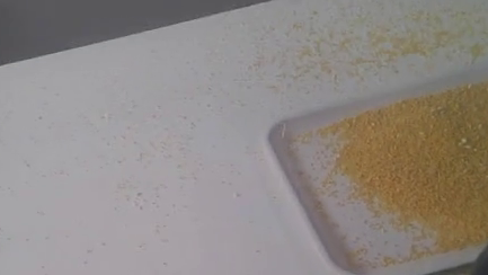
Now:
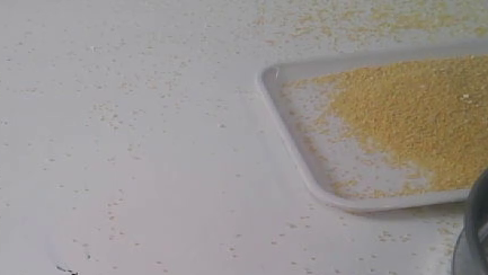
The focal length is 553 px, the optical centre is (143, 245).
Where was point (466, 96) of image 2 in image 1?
[463, 140]
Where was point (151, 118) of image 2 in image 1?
[172, 193]
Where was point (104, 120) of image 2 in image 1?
[129, 199]
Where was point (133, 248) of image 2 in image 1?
out of view
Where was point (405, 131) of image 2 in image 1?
[408, 186]
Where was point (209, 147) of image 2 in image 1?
[228, 221]
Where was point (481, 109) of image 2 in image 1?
[480, 153]
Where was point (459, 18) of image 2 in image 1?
[455, 35]
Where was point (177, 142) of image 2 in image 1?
[199, 219]
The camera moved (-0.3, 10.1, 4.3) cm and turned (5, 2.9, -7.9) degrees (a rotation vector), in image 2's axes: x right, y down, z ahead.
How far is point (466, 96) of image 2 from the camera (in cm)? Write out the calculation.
Match in image 1: (463, 140)
Lens distortion: too large to triangulate
Depth by eye ≈ 42.5 cm
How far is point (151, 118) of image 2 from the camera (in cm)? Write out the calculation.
Match in image 1: (172, 193)
Lens distortion: small
Corrected for the turn = (172, 193) rotated by (-5, -2.9, 7.9) degrees = (148, 244)
Shift in y = 244 − 118 = 126 px
Pixels from centre = 244 − 245 = -1 px
Depth = (focal length × move down − pixels from centre × move ahead) / shift = (553 × 10.1 − (-1) × 4.3) / 126 = (5585.3 − (-4.3)) / 126 = 5589.6 / 126 = 44.4 cm
